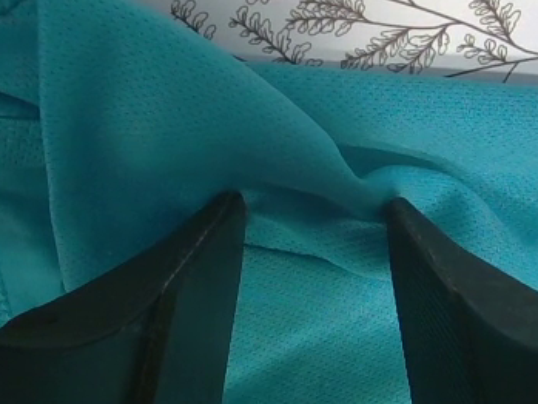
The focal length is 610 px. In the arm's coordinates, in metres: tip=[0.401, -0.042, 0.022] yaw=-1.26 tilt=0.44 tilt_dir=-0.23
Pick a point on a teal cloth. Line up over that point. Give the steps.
Teal cloth: pixel (67, 122)
Spot straight below the gripper: (310, 208)
Gap right in the picture: about -0.049 m
Gap up in the picture: about 0.034 m
Picture right, in the arm's axes = (cos(yaw), sin(yaw)) = (cos(-1.26), sin(-1.26)) = (0.306, -0.952)
Picture up, in the arm's axes = (-sin(yaw), cos(yaw)) = (0.952, 0.306)
Move = gap right * picture right + gap up * picture up = -0.049 * (0.306, -0.952) + 0.034 * (0.952, 0.306) = (0.017, 0.057) m
Target = tip + move = (0.401, -0.042) + (0.017, 0.057) = (0.418, 0.015) m
Distance to move = sqrt(0.017^2 + 0.057^2) = 0.059 m
Already lined up (within 0.02 m)? 0.059 >= 0.02, so no
